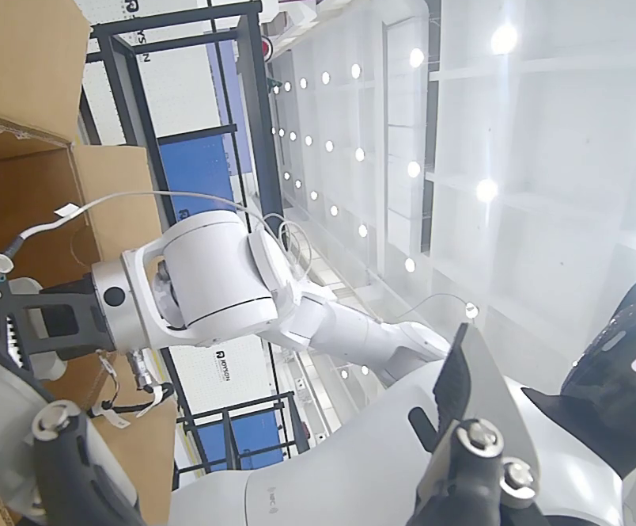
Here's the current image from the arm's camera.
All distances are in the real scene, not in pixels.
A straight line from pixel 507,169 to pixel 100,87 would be 16 ft long.
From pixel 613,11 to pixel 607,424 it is 17 ft.
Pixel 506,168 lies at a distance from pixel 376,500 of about 18 ft.
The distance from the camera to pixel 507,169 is 17 ft.
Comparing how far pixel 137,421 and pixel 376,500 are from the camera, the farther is pixel 376,500.
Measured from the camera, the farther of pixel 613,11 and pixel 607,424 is pixel 613,11.
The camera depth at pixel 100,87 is 9 ft.
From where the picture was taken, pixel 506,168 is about 17 ft away.
